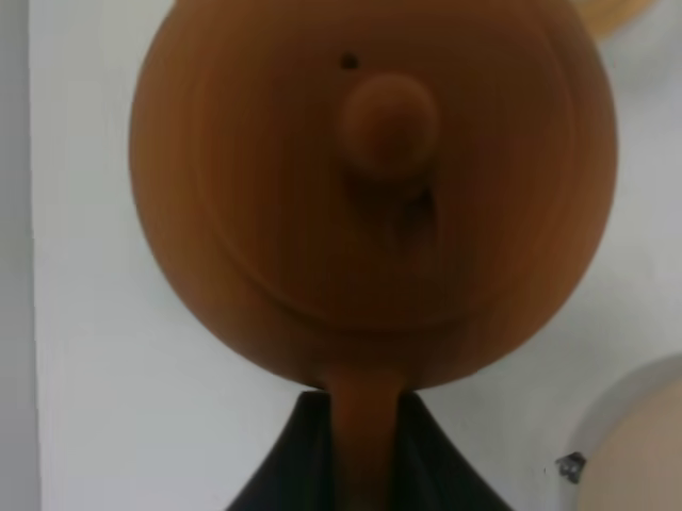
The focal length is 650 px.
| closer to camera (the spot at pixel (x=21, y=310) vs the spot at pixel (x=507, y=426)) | spot at pixel (x=507, y=426) |
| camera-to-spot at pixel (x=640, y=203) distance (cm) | 19.9 |
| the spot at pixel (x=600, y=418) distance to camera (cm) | 21.1 |
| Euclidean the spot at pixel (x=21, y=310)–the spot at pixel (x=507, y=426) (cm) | 30.6 |
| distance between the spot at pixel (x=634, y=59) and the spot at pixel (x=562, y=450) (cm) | 12.8 |
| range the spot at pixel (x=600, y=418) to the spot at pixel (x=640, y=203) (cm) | 7.0 |
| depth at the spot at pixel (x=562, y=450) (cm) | 22.0 |
